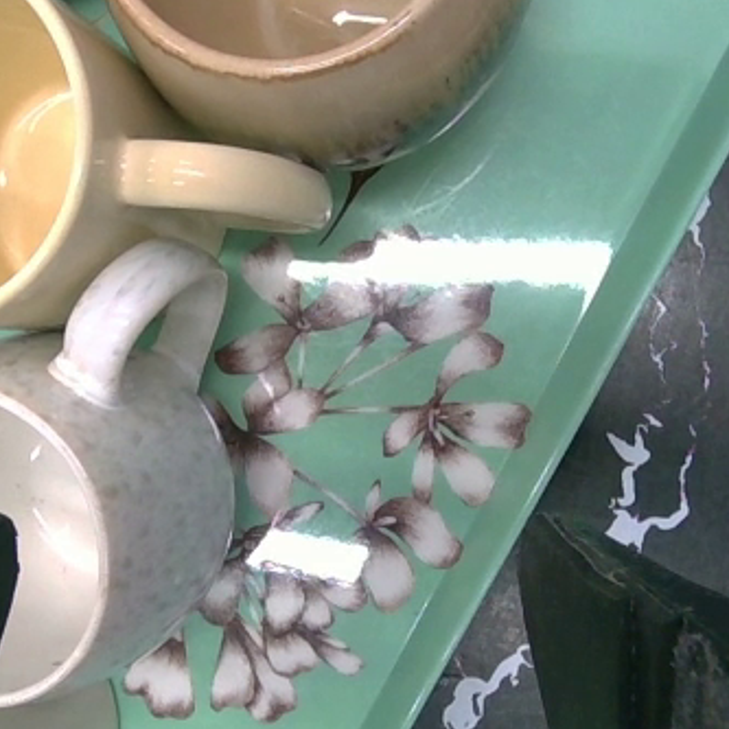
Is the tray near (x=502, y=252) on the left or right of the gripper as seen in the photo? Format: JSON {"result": "right"}
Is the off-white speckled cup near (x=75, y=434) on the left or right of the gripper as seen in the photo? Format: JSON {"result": "left"}
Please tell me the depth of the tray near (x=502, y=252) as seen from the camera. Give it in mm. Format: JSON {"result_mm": 249}
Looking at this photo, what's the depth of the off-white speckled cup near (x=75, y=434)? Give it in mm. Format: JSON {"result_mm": 191}
